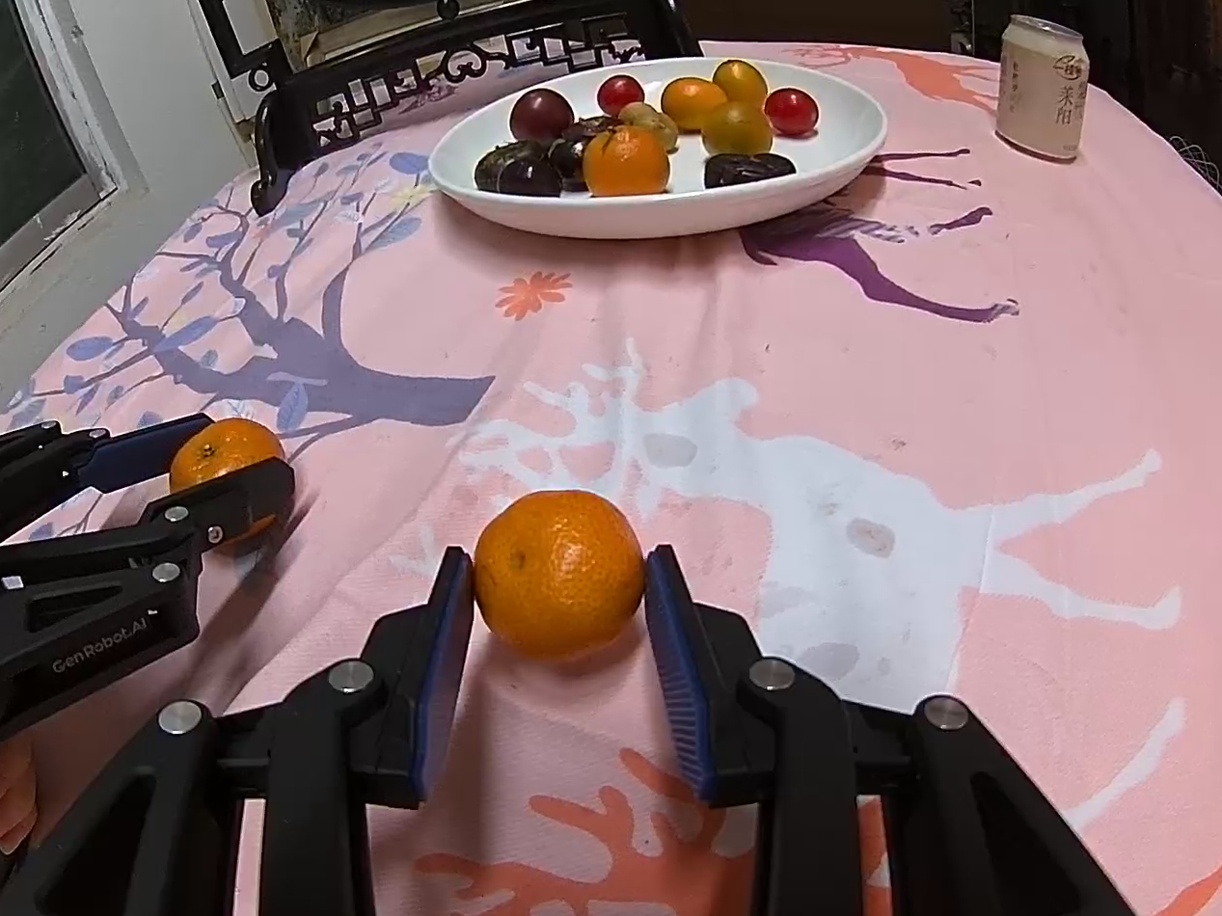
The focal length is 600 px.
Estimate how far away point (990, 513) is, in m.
0.13
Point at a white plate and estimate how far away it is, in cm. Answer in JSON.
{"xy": [815, 177], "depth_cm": 20.8}
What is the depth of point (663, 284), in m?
0.23
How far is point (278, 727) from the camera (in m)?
0.07
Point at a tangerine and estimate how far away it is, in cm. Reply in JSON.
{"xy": [558, 565], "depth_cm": 11.4}
